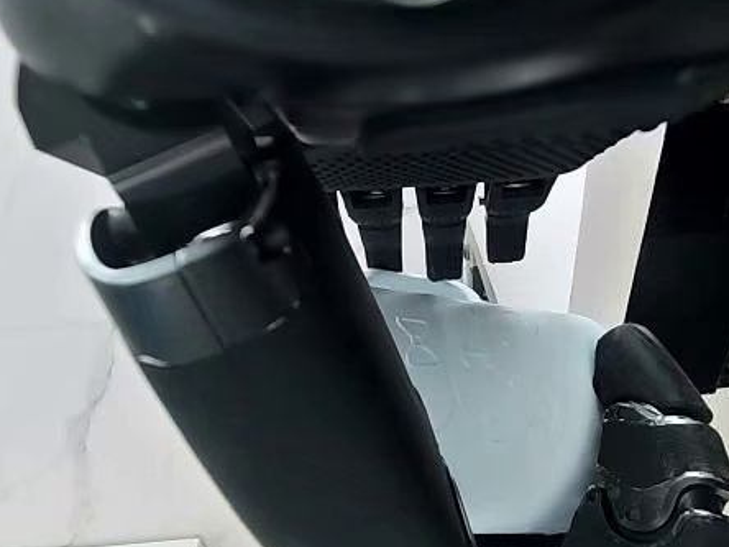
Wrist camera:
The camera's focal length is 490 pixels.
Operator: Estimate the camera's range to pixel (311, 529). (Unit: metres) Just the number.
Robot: 0.071
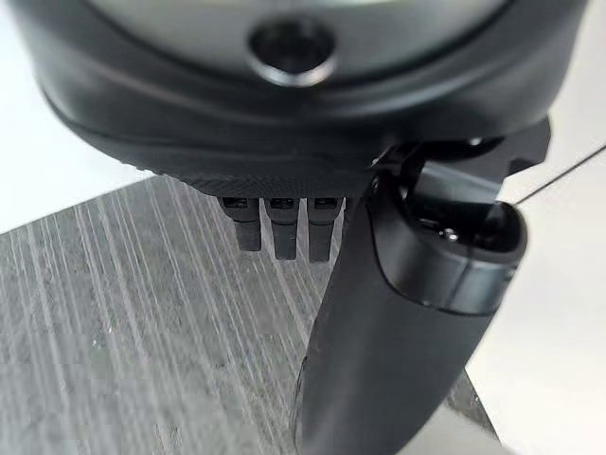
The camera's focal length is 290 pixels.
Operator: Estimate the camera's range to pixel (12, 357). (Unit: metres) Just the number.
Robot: 0.499
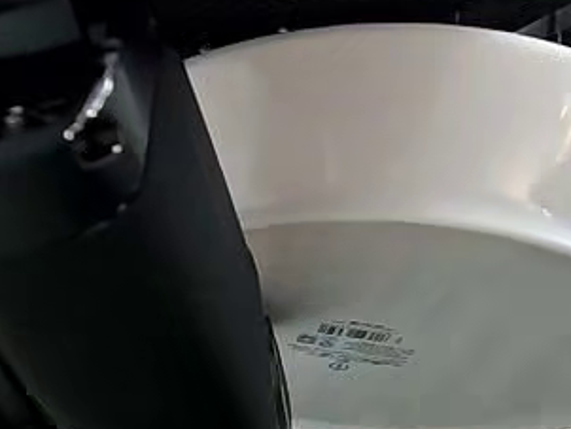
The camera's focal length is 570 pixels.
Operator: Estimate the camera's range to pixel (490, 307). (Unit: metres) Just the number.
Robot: 0.130
